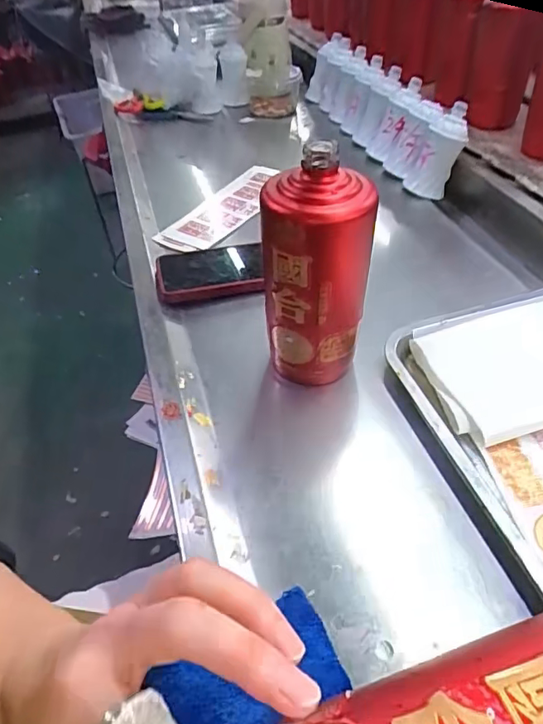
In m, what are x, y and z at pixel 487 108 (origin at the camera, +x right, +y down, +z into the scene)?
(0.331, -0.389, 0.779)

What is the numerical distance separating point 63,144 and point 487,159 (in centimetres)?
197.9

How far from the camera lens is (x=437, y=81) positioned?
85.9 cm

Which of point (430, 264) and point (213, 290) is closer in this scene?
point (213, 290)

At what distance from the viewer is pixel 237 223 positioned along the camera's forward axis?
69.1 cm

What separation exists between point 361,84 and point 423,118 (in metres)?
0.284

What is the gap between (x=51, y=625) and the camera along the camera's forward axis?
260mm

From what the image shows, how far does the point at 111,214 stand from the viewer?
186.2 centimetres

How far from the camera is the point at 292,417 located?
19.59 inches

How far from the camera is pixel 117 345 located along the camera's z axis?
156.0 cm

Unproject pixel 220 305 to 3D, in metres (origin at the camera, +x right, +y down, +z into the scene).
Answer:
(-0.054, -0.061, 0.544)

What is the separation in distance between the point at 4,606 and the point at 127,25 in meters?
1.592

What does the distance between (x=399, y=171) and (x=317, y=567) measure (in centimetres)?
64.3

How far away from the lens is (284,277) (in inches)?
14.91

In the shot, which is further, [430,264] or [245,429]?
[430,264]

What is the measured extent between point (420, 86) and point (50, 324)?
127.4 cm

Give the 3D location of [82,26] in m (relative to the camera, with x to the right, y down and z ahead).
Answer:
(-0.598, -1.059, 1.607)

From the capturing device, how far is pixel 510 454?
397 mm

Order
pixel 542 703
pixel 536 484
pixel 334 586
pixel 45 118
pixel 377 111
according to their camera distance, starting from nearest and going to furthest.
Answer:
pixel 542 703
pixel 334 586
pixel 536 484
pixel 377 111
pixel 45 118

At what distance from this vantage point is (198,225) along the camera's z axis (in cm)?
66.6

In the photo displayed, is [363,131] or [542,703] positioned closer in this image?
[542,703]

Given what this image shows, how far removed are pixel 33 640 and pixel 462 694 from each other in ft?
0.646

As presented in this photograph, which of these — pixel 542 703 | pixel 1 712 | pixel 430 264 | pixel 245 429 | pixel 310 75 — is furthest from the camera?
pixel 310 75
